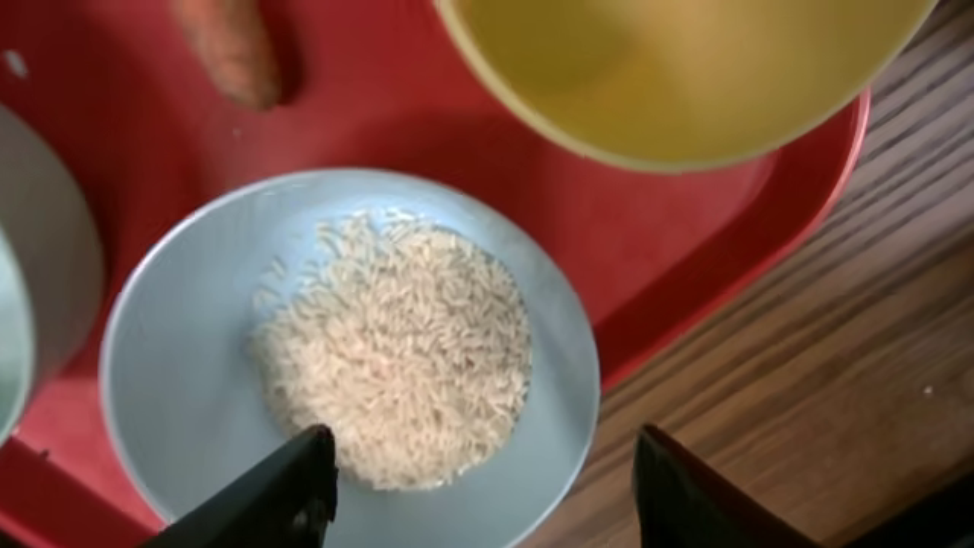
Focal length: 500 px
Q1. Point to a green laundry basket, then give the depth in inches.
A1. This photo doesn't show any green laundry basket.

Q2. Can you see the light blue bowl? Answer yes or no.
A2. yes

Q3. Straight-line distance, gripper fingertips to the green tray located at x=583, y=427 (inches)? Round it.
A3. I don't see a green tray.

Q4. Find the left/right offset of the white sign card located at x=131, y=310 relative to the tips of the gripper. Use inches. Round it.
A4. I don't see any white sign card in this image.

